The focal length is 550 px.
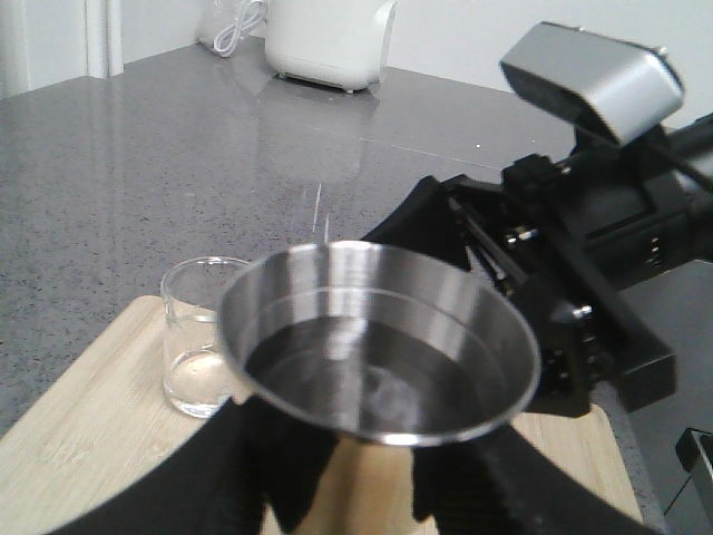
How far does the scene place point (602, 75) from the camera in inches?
7.20

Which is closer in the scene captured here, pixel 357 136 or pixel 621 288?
pixel 621 288

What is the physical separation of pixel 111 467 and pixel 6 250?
21.5 centimetres

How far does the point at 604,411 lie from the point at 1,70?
0.69 metres

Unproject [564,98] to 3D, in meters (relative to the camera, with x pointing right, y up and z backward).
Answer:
(0.074, 0.052, -0.198)

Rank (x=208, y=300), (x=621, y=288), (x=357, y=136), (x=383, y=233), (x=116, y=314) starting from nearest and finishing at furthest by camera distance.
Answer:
(x=621, y=288), (x=208, y=300), (x=383, y=233), (x=116, y=314), (x=357, y=136)

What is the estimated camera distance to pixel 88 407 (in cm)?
25.0

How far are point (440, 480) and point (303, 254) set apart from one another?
0.05 meters

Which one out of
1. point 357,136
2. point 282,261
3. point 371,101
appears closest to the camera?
point 282,261

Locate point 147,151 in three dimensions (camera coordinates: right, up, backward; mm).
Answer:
(-214, 96, -565)

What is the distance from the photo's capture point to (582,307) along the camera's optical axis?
188 mm

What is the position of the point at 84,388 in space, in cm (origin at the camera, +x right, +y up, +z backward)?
(-12.8, -6.7, -25.9)

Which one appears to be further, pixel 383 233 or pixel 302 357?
pixel 383 233

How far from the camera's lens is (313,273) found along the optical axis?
121 mm

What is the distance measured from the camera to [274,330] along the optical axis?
0.388 ft

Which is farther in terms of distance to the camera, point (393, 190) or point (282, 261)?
point (393, 190)

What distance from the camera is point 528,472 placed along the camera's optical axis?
7.7 cm

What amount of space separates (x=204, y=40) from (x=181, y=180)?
0.60m

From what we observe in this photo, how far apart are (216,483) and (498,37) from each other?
3.980ft

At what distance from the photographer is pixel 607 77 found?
182 millimetres

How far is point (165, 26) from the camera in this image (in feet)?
3.01

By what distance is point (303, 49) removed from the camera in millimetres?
886

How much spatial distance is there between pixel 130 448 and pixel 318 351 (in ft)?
0.51
